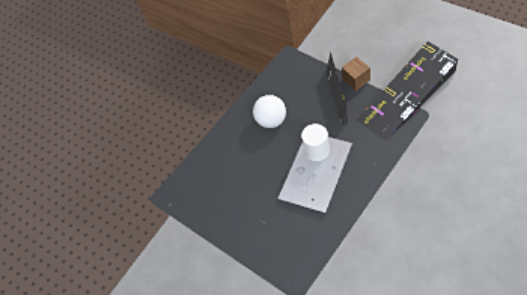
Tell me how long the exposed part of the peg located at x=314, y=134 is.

4.9 centimetres

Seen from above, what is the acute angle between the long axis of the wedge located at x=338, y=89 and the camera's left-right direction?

81°

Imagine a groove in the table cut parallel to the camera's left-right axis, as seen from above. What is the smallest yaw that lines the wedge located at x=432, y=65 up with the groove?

43°

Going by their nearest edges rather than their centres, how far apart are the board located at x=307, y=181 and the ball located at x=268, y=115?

4.6 centimetres

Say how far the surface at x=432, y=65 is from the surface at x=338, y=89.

17.4 centimetres

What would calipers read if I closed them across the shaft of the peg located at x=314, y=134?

4.1 centimetres

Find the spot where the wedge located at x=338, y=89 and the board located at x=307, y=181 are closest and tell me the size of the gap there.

3.6 centimetres

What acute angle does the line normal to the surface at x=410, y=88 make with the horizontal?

80°

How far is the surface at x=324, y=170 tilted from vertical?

90°

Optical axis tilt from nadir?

33°

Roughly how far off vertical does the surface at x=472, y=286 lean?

90°

